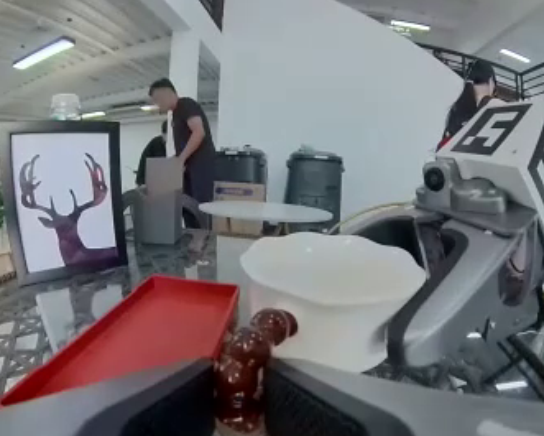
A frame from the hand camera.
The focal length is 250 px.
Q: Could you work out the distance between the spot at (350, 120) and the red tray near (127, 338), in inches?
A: approx 126.3 in
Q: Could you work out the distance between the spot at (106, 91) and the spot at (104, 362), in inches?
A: approx 209.4 in
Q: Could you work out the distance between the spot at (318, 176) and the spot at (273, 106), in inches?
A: approx 46.6 in
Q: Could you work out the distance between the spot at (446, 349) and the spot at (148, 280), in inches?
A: approx 10.4 in
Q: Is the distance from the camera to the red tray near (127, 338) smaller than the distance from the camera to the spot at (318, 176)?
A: Yes.
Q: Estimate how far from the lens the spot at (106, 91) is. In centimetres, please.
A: Looks like 378.2 cm.
